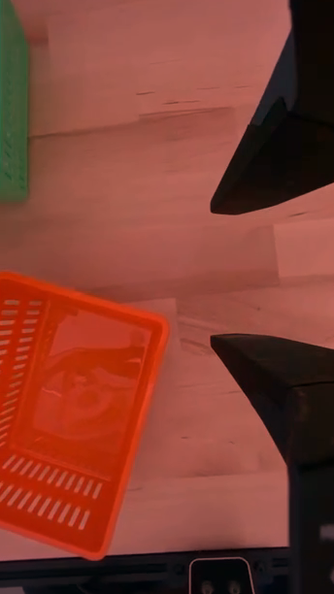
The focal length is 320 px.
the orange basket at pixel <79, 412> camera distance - 23.9 cm.
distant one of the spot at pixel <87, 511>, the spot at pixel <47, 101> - The spot at pixel <47, 101>.
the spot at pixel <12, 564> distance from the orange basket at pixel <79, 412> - 13.1 cm.
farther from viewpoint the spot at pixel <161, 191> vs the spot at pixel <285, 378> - The spot at pixel <161, 191>.
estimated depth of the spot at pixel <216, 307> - 23.3 cm.
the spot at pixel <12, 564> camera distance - 24.4 cm.
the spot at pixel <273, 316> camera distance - 22.9 cm.
